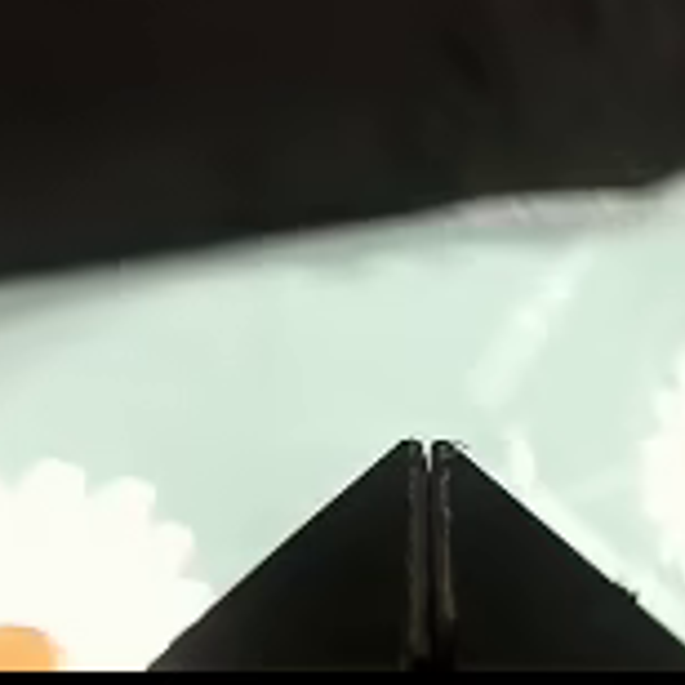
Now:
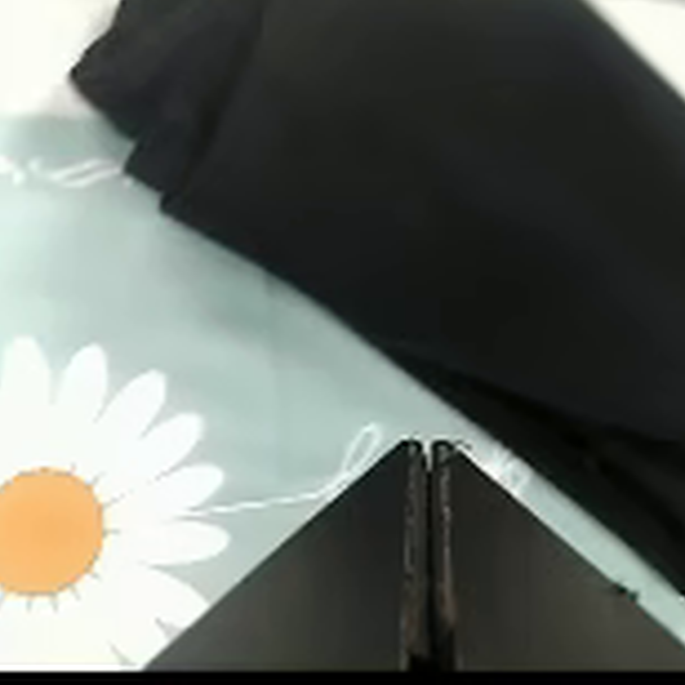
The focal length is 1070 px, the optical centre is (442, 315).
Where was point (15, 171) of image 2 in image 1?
out of view
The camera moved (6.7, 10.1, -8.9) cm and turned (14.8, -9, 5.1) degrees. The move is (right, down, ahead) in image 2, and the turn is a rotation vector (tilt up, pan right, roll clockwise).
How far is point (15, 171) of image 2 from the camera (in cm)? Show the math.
In image 1: out of view, so can't triangulate
Depth ~ 34.0 cm
